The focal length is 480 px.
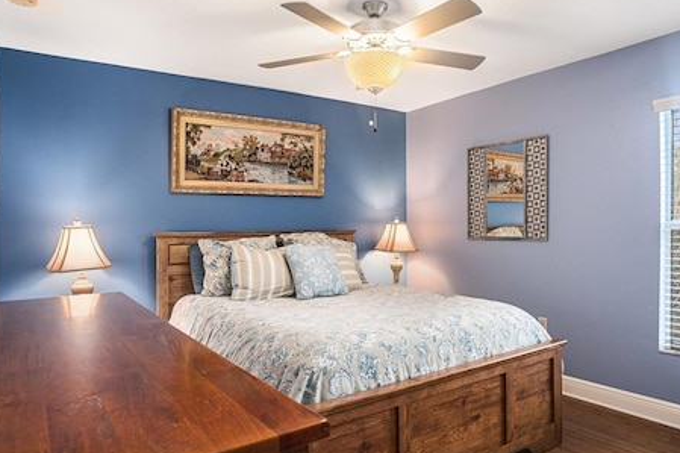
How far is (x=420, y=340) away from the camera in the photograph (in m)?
2.27

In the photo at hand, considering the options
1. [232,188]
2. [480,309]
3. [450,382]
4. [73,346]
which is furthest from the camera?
[232,188]

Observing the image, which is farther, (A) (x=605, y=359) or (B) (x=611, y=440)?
(A) (x=605, y=359)

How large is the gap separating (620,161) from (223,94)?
313cm

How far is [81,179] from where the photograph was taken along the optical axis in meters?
3.62

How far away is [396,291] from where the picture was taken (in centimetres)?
353

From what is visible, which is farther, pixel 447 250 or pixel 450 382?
pixel 447 250

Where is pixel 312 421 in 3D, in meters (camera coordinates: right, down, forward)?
(-0.04, 0.29, 0.71)

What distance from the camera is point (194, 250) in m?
3.78

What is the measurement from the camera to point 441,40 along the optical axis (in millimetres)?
3057

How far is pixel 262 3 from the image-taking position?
2637 millimetres

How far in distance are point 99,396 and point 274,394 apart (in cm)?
29

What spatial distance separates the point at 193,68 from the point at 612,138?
124 inches

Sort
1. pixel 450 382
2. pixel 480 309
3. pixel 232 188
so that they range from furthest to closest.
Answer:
pixel 232 188, pixel 480 309, pixel 450 382

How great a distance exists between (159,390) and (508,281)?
3.58 m

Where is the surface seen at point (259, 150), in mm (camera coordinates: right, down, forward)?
(-687, -661, 4259)

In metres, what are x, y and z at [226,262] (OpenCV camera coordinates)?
(-0.81, 0.26, 3.56)

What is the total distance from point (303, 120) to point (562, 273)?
2.62 metres

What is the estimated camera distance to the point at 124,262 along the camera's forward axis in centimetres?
376

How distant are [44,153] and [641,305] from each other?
4199 millimetres

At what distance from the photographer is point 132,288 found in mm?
3777

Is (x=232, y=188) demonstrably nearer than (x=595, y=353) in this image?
No

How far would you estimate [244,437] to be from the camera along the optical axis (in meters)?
0.66
